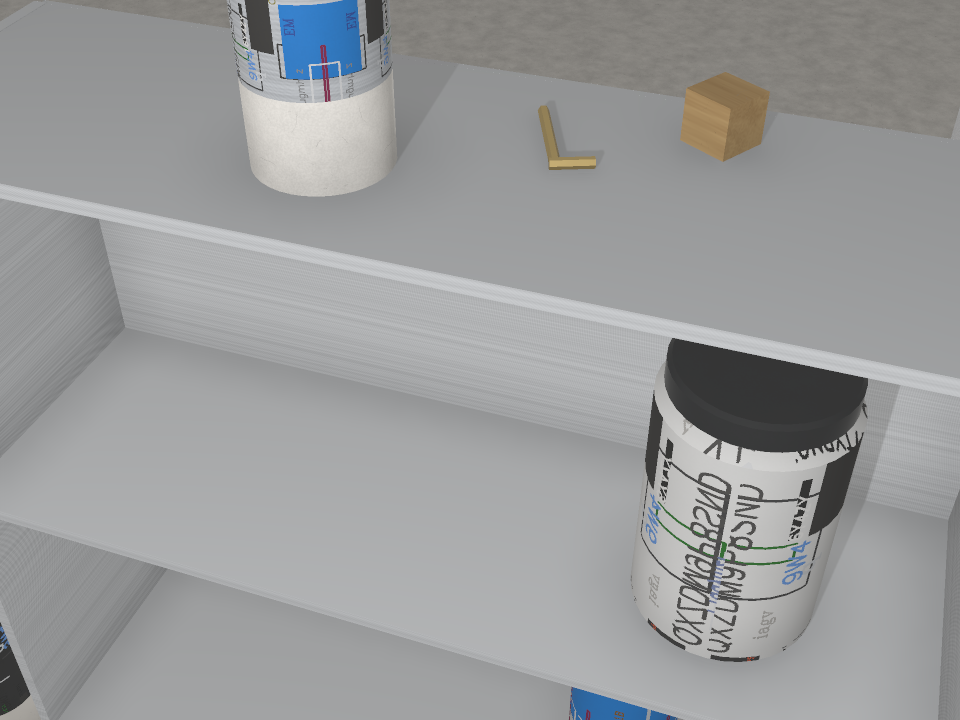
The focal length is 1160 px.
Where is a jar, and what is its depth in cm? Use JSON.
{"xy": [741, 497], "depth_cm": 46.5}
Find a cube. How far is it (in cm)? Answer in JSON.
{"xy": [724, 116], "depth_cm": 46.2}
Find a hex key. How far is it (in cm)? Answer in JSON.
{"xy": [553, 148], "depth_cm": 47.3}
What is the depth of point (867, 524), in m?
0.60
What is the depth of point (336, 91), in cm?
42.7
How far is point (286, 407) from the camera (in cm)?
67.5
